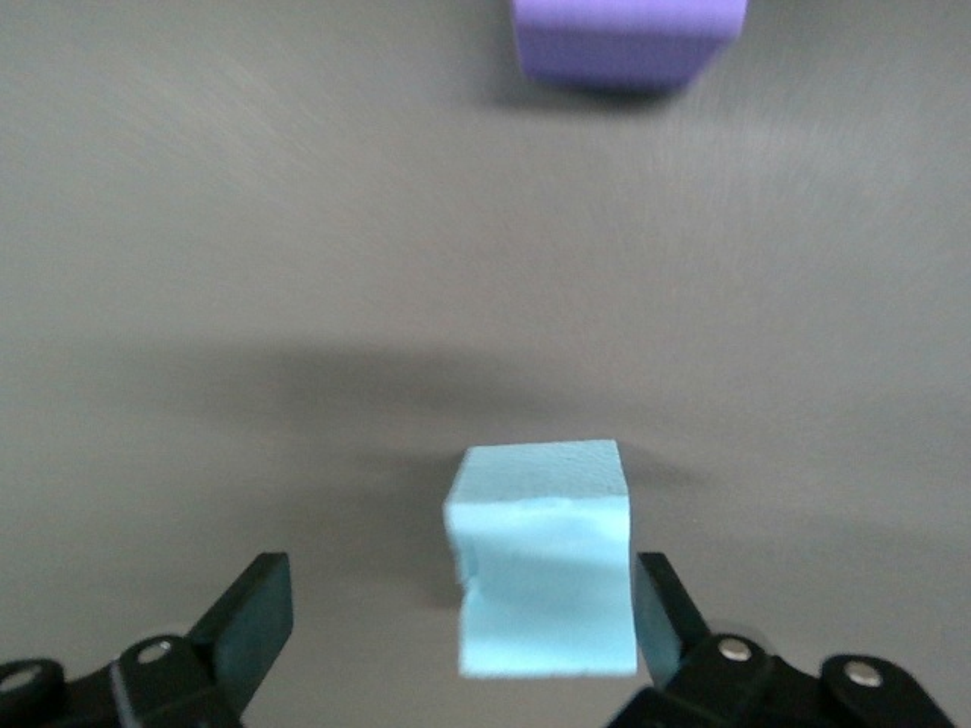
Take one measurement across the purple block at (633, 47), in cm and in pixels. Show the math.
True span ≈ 6.6 cm
Opposite edges: (516, 47), (727, 47)
Span in the image = 727 − 516 = 211 px
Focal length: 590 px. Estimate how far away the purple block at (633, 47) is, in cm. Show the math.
Distance = focal length × true span / span in the image = 590 × 6.6 / 211 = 18.5 cm
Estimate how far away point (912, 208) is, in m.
0.214
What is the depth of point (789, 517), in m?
0.239
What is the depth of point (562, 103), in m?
0.219
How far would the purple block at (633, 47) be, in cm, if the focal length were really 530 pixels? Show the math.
Distance = focal length × true span / span in the image = 530 × 6.6 / 211 = 16.6 cm
